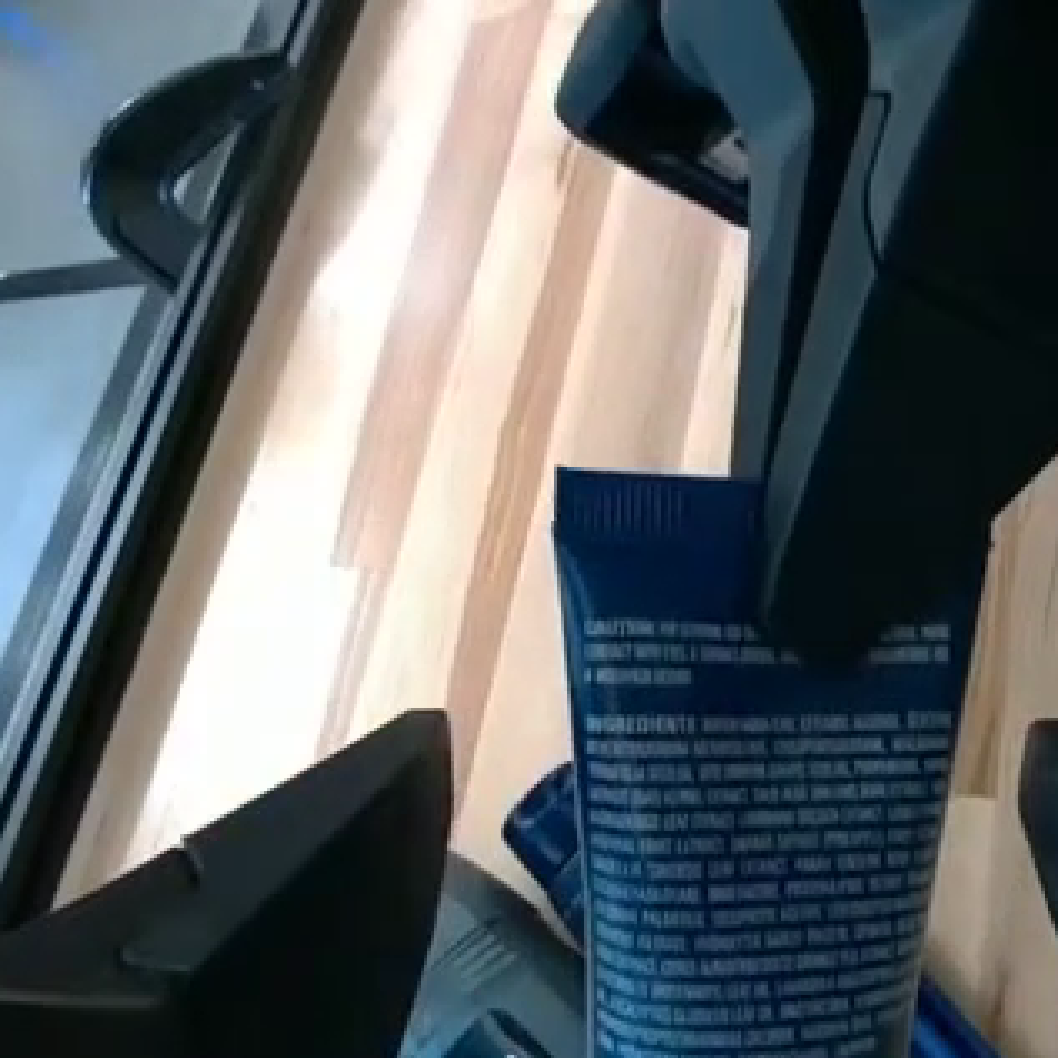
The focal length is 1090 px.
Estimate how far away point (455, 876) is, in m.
0.238
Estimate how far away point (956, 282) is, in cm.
9.3
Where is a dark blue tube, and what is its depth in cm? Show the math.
Location: (769, 859)
Edge pixels: (579, 827), (939, 827)
Apparent size = 939 − 579 = 360 px
True size ≈ 3.5 cm
Depth = focal length × true size / apparent size = 1090 × 3.5 / 360 = 10.6 cm
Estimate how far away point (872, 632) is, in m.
0.102
